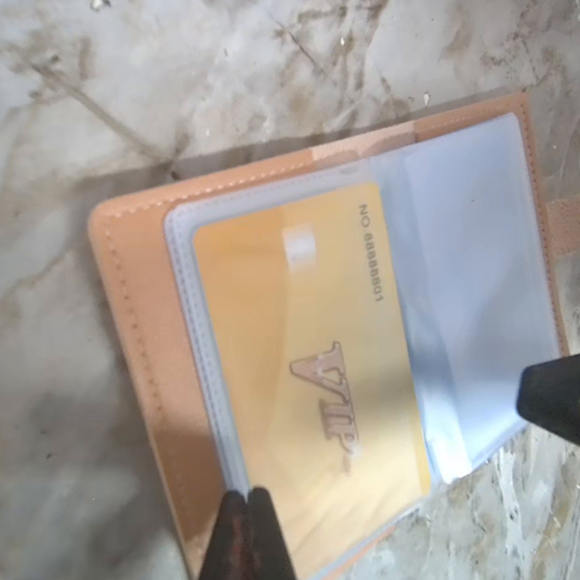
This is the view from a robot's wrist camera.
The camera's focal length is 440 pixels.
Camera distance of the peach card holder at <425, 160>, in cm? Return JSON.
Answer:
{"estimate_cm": 13.1}
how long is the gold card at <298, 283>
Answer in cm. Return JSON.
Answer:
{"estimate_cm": 8.5}
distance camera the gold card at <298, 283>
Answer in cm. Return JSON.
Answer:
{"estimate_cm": 10.6}
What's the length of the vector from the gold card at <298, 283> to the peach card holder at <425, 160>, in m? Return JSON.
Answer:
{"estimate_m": 0.058}
